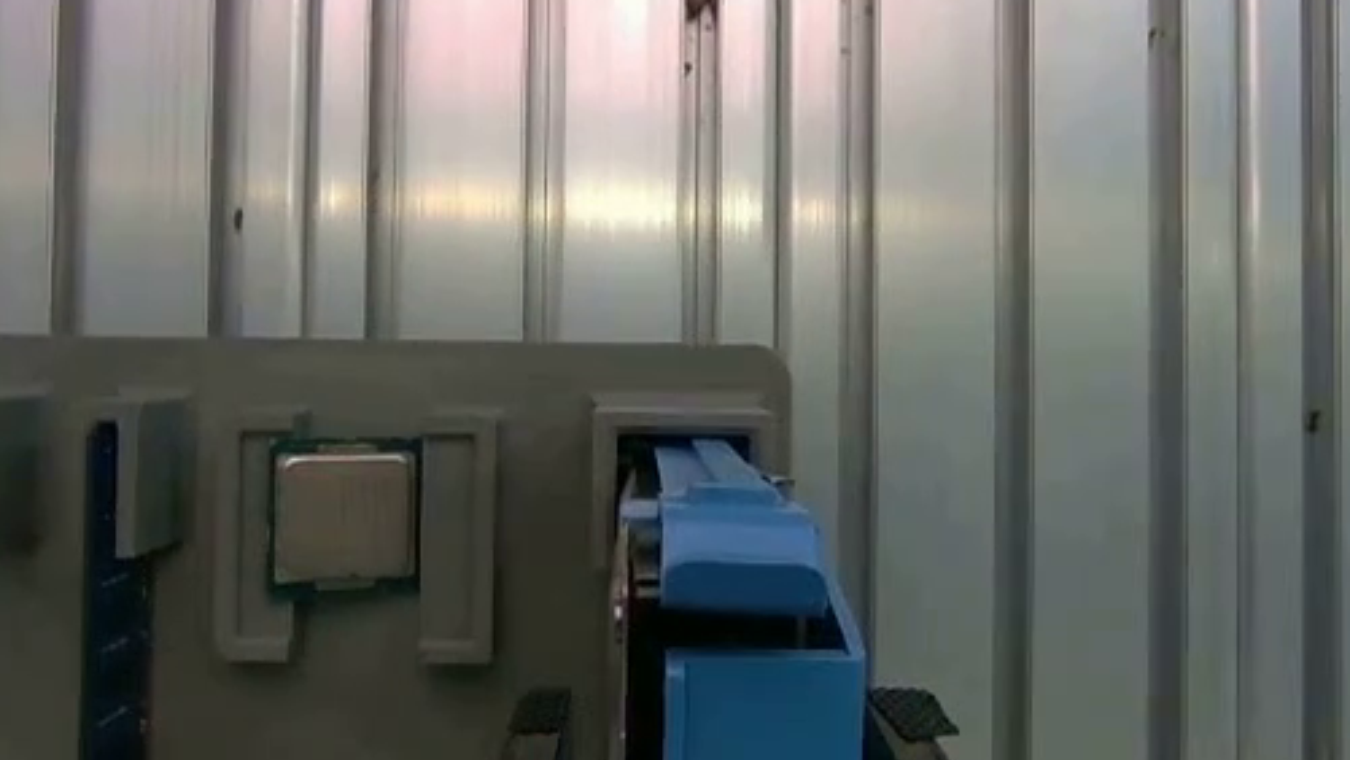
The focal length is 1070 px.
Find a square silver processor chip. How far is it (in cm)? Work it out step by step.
Pixel: (348, 518)
Opposite edges: (343, 446), (343, 588)
Apparent span = 588 − 446 = 142 px
True span ≈ 3.3 cm
Distance = focal length × true span ÷ apparent span = 1070 × 3.3 ÷ 142 = 24.9 cm
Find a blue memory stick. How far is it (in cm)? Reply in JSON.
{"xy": [114, 685], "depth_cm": 24.2}
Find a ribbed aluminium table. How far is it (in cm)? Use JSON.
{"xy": [1089, 338], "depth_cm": 27.2}
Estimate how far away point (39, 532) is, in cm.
25.5
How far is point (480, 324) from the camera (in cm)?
26.8
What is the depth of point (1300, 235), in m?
0.274
